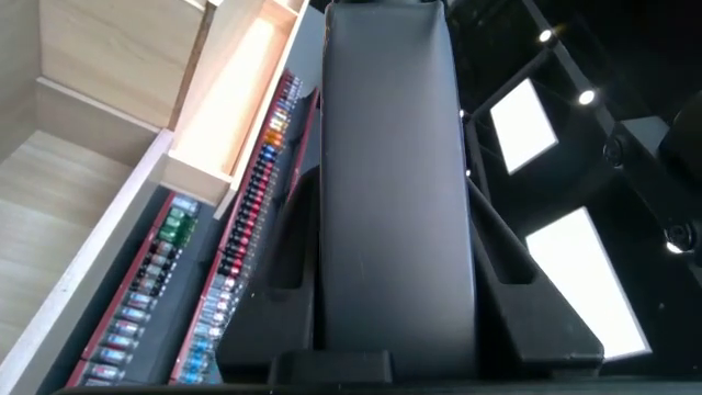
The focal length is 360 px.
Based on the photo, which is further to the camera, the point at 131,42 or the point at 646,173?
the point at 131,42

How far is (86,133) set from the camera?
2.548 ft

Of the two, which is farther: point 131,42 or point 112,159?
point 112,159

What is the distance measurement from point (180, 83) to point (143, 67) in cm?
7.0

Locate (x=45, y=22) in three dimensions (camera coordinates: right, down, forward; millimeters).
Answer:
(-538, -314, 627)

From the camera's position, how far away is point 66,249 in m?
0.684

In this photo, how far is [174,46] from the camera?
653 mm

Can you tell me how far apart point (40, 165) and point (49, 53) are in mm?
230

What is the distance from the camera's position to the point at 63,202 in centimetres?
72.3

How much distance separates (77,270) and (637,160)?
0.716 meters

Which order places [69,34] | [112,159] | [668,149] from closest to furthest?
[668,149] → [69,34] → [112,159]

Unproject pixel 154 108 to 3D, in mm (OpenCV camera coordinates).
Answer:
(-415, -194, 755)

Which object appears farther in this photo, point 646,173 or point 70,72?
point 70,72

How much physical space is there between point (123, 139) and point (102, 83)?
5.01 inches

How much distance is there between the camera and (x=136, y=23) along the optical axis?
2.039ft

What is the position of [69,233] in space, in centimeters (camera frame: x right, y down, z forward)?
(-55.1, 6.7, 69.9)

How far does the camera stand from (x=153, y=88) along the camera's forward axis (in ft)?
2.362

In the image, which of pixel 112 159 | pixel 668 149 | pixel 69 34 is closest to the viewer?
pixel 668 149

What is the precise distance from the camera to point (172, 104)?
2.458 feet

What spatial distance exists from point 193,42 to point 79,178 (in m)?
0.402

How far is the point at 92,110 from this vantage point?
73.8cm

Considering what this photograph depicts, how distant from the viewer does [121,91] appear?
2.378 ft

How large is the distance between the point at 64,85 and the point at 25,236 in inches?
12.06
